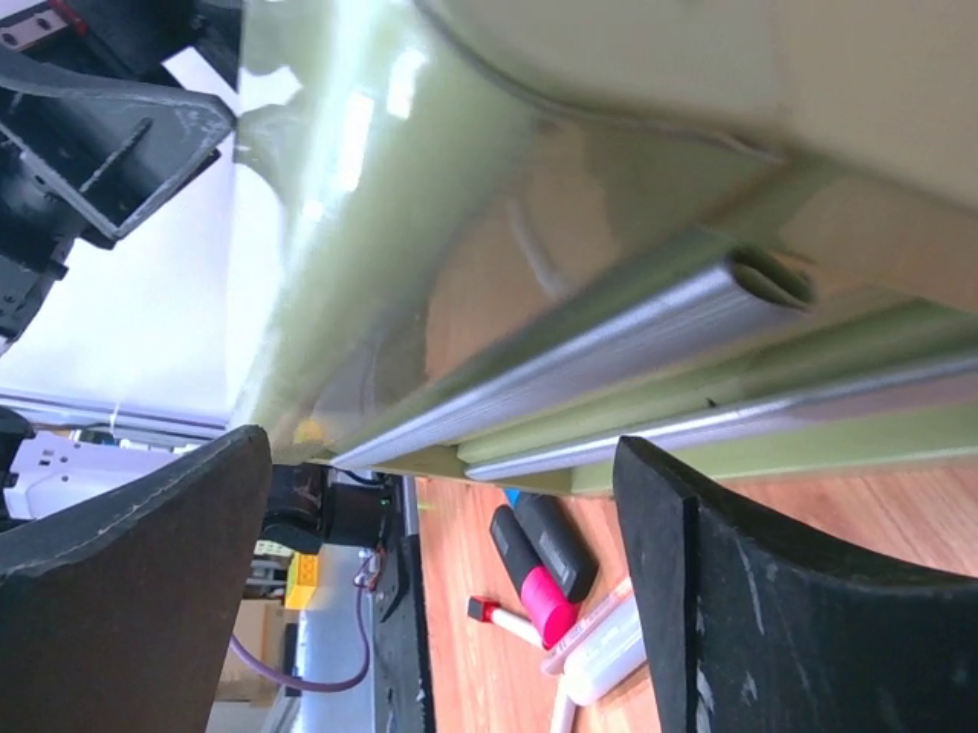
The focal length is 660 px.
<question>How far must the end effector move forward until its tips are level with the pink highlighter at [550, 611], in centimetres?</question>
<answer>3.3cm</answer>
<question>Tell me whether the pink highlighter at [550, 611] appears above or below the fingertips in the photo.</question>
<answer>below</answer>
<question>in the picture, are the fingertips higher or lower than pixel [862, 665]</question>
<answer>higher</answer>
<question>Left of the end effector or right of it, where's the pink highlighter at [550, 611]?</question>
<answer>right</answer>
